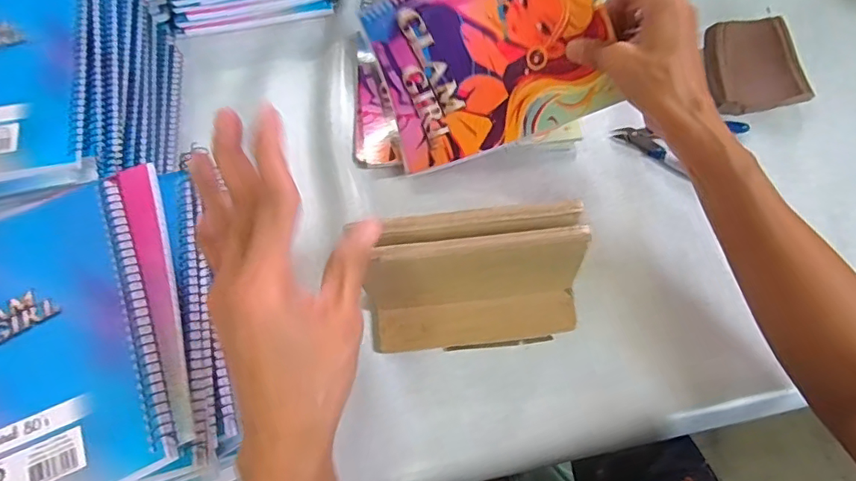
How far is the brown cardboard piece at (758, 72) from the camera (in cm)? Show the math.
Endpoints: (705, 75), (797, 53)
True size ~ 8.9 cm
Size in pixels = sqrt((797 - 705)**2 + (75 - 53)**2) = 95 px
Focal length ~ 520 px
Distance = focal length * true size / size in pixels = 520 * 8.9 / 95 = 48.7 cm
